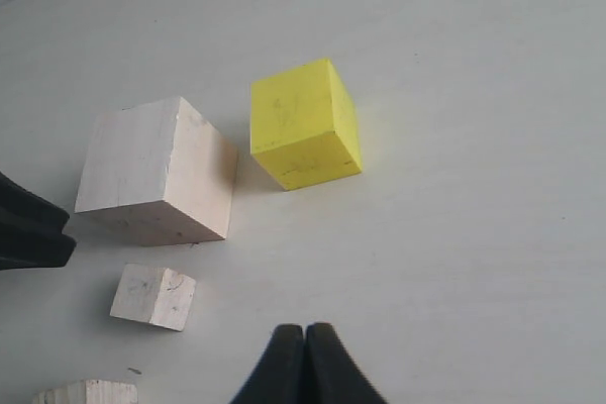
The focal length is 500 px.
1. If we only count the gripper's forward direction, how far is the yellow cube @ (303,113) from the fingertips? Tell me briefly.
Approx. 23.0 cm.
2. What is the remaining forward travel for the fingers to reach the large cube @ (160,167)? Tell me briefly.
22.4 cm along the approach axis.
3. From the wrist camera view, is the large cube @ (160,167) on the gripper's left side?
yes
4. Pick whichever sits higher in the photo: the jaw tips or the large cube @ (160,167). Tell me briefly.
In the photo, the large cube @ (160,167) appears higher than the jaw tips.
